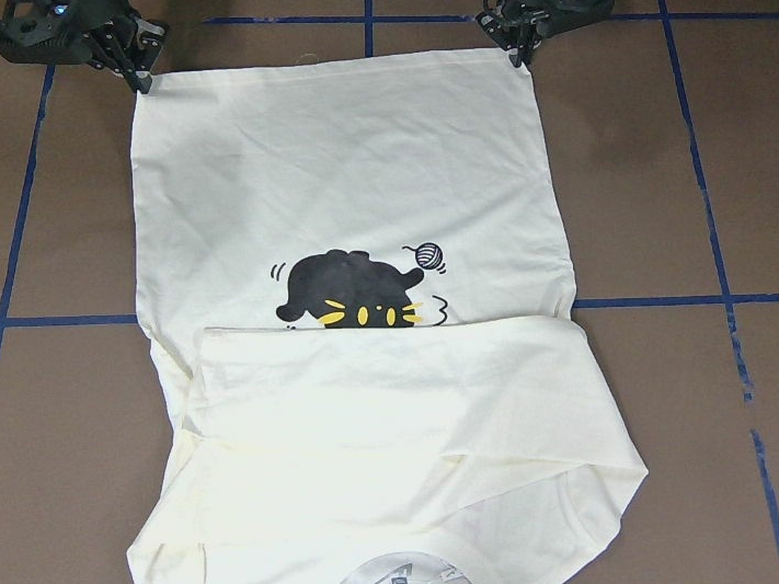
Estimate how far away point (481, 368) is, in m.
0.80
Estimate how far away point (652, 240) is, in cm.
88.4
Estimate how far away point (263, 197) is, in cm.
88.2
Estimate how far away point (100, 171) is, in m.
0.89
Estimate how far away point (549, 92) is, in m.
0.96
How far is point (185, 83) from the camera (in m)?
0.91
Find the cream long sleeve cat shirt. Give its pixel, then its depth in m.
(380, 378), 0.798 m
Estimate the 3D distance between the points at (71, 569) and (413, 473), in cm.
33.6
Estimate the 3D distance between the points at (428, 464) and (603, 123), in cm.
46.8
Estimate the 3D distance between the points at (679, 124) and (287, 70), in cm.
50.0
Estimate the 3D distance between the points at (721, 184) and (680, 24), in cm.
24.1
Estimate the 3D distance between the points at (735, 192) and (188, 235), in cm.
65.1
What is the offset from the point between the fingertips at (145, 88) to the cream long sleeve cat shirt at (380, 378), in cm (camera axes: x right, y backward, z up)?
27.2, 6.5, -31.7
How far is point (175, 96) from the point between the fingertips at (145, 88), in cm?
4.1
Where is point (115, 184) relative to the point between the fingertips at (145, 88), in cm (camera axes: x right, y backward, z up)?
-4.1, -1.8, -10.9
